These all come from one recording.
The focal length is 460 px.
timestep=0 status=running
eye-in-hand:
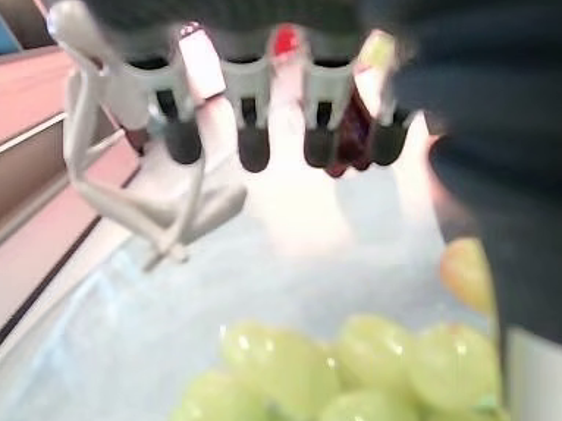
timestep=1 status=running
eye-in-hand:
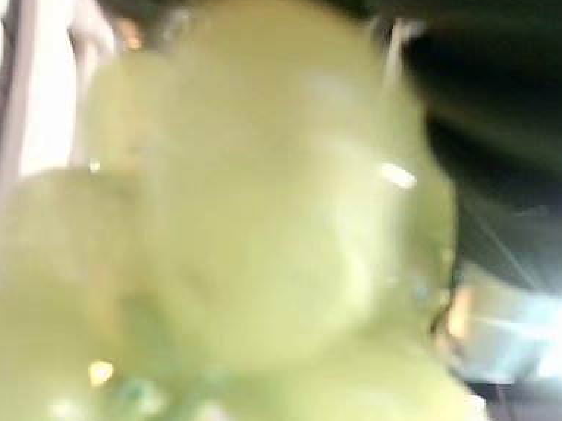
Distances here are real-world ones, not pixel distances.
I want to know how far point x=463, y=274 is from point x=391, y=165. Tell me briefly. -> Point x=463, y=274 and point x=391, y=165 sit about 0.9in from each other.
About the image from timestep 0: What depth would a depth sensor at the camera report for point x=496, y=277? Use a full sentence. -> Relative to the camera, point x=496, y=277 sits at a depth of 2.2in.
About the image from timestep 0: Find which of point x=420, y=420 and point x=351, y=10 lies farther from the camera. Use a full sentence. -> Of point x=420, y=420 and point x=351, y=10, the one with the larger depth is point x=420, y=420.
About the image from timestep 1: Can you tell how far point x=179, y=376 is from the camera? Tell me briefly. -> Point x=179, y=376 is at a depth of 3.9in.
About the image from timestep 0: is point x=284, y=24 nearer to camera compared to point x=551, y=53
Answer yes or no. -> no
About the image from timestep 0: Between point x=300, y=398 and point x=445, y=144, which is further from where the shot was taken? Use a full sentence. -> Of the two, point x=445, y=144 and point x=300, y=398, the farther is point x=300, y=398.
